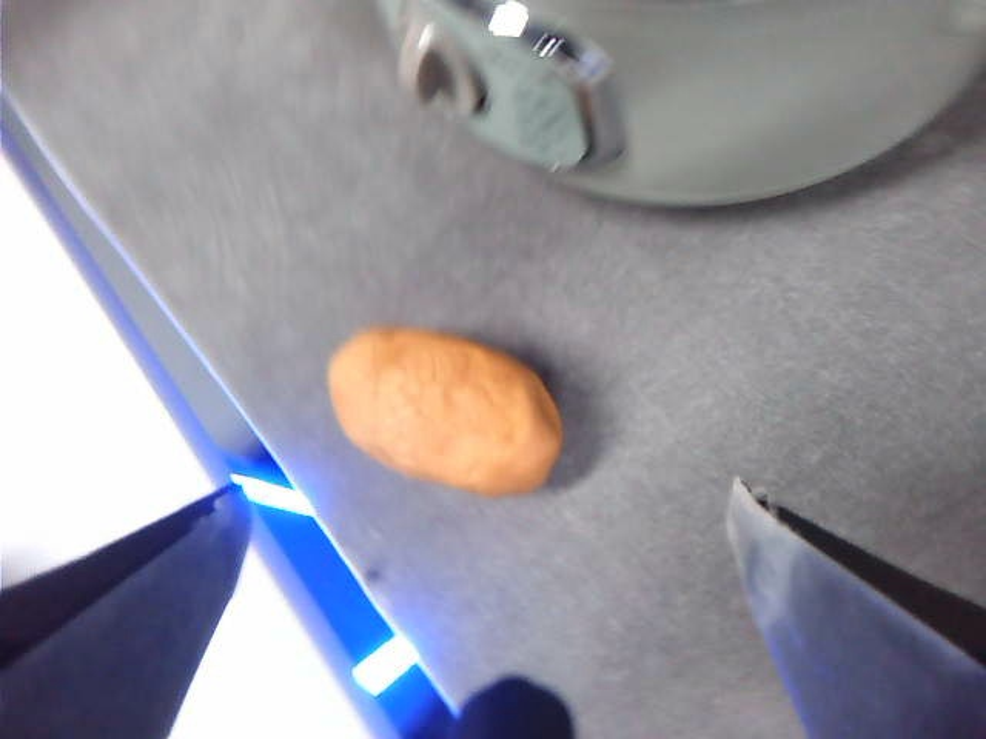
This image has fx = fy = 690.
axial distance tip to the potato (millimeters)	104
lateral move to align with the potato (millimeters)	22 left
